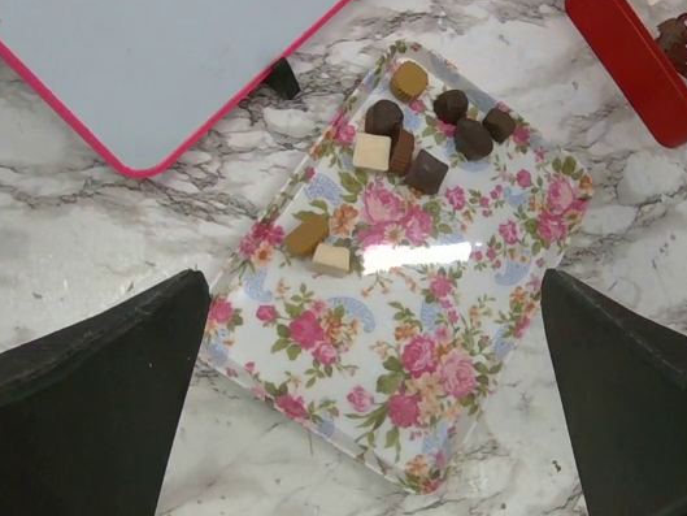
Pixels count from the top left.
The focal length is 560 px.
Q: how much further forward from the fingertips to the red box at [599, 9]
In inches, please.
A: 14.9 inches
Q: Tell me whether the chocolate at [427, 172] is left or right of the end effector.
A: right
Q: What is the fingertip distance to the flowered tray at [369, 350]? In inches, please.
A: 10.9 inches
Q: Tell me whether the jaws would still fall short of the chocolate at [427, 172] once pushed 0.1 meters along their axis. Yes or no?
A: yes
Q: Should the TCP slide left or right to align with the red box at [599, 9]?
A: right
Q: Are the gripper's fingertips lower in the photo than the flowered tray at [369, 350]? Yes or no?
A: no
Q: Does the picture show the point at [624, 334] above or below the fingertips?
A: below
